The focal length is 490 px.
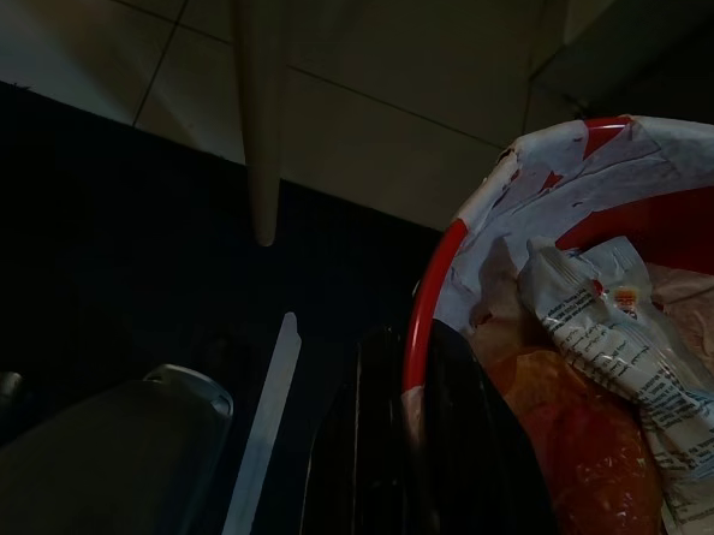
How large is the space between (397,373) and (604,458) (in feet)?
0.288

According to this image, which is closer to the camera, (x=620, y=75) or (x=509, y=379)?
(x=509, y=379)

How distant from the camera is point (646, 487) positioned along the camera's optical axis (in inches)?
5.26

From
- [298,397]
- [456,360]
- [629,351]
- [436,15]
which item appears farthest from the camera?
[436,15]

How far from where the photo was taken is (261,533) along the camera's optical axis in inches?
23.82

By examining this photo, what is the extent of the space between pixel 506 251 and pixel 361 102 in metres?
0.691

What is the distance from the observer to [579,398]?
0.140 meters

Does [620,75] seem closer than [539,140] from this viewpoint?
No

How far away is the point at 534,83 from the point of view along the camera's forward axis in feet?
2.832

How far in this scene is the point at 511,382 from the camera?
14.2 cm

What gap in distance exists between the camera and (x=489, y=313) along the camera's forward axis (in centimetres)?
15.3

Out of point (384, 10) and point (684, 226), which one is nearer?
point (684, 226)

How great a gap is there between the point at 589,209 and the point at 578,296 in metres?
0.026

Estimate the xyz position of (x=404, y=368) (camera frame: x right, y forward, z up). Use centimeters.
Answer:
(0.8, 8.0, -1.7)

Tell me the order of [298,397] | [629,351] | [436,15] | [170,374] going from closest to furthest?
1. [629,351]
2. [170,374]
3. [298,397]
4. [436,15]

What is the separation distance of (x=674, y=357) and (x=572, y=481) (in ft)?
0.160

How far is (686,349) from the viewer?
0.145m

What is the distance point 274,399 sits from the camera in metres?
0.640

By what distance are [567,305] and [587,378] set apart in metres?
0.022

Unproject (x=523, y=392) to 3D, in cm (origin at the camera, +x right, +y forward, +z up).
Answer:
(4.8, 14.1, -3.6)

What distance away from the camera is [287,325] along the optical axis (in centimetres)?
66.3

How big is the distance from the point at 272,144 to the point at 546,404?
0.402 metres

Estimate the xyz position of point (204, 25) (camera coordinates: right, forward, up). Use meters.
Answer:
(-0.231, 0.733, 0.367)
